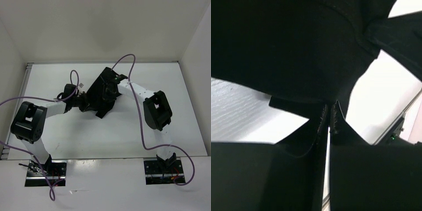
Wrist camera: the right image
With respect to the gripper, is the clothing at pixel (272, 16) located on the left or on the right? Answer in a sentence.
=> To reach the clothing at pixel (272, 16), the hand has to go left.
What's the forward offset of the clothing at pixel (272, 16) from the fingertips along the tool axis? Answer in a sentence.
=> Projected onto the approach axis, the distance from the fingertips to the clothing at pixel (272, 16) comes to 28 mm.
